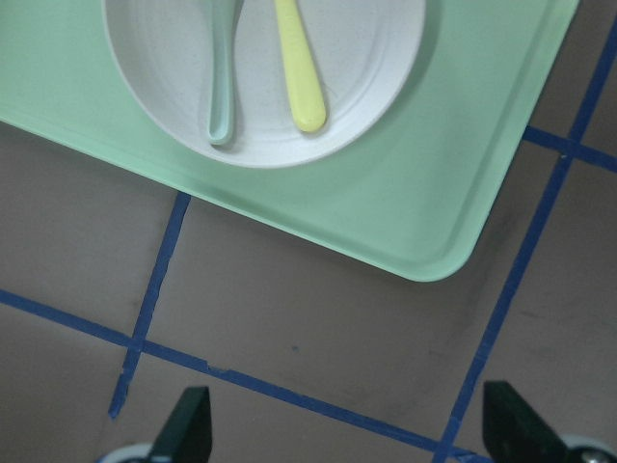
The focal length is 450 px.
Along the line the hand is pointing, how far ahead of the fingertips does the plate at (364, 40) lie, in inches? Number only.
6.2
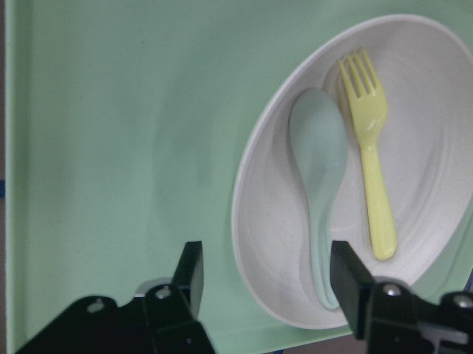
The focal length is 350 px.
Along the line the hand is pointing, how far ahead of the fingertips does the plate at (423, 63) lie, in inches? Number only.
3.1
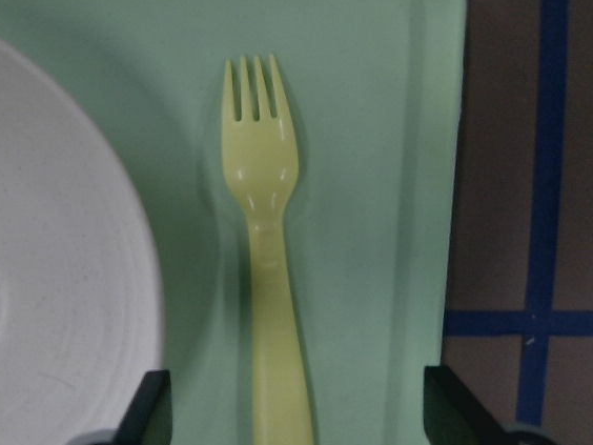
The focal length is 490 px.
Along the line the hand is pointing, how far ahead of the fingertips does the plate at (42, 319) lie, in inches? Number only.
0.7
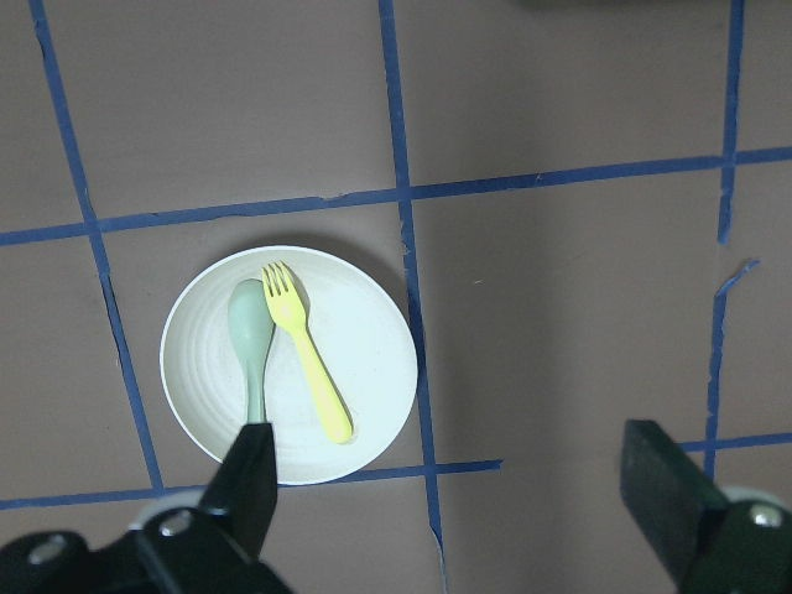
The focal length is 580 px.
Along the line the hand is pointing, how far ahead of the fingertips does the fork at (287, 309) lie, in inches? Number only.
10.9
